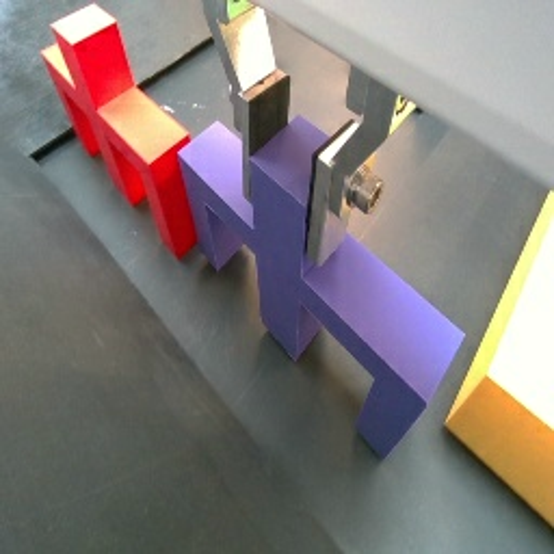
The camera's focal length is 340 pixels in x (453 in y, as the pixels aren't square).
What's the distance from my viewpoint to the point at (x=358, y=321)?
Estimated at 15.2 cm.

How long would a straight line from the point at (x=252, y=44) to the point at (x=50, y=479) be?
Estimated: 13.4 cm.

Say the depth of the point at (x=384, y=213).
The depth is 26.5 cm.

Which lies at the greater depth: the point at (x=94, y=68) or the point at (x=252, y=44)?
The point at (x=94, y=68), it's more distant.

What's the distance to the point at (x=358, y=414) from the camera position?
The point at (x=358, y=414) sits about 19.5 cm away.

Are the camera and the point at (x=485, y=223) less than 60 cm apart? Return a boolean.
True

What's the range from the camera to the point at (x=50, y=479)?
It's about 10.6 cm away.

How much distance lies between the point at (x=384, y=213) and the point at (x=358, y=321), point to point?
That's roughly 13.5 cm.

